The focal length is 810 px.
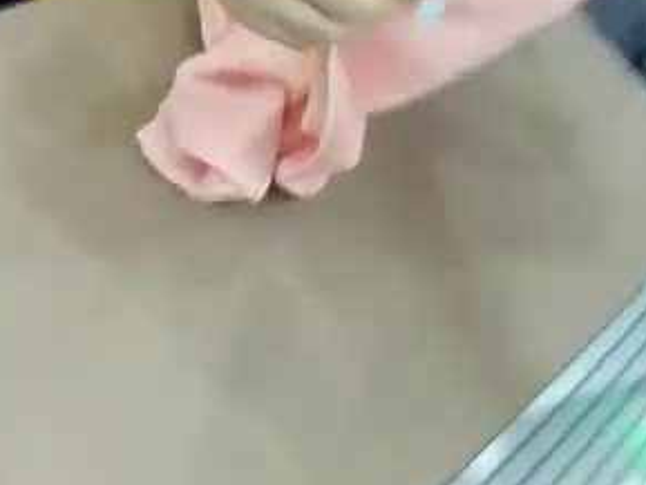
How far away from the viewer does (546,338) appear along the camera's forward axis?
0.797 metres

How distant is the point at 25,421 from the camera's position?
21.71 inches

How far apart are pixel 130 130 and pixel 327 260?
0.700 feet

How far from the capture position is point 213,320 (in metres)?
0.656

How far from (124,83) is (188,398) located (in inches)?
12.21

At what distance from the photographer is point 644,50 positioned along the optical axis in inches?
80.90

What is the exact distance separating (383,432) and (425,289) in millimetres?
157

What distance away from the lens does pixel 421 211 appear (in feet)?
2.669

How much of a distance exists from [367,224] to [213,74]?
0.677 ft

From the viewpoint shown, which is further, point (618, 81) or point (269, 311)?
point (618, 81)

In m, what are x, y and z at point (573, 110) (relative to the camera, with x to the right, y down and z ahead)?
(0.328, -0.176, 1.024)

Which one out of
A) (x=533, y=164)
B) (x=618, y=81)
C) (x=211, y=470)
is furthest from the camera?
(x=618, y=81)

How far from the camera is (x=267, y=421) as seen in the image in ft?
2.069

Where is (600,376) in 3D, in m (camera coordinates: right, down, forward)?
(0.358, 0.169, 0.996)

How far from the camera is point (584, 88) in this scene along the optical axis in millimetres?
1063

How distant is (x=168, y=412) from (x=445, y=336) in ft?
0.907

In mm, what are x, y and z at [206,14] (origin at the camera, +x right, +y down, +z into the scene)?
(-118, -236, 809)

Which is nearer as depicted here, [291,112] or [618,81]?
[291,112]

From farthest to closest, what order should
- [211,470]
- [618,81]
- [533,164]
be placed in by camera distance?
1. [618,81]
2. [533,164]
3. [211,470]

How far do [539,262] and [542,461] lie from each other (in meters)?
0.235

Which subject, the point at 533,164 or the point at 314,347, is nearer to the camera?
the point at 314,347

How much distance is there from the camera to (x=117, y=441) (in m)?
0.573

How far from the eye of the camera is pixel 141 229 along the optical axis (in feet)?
2.198
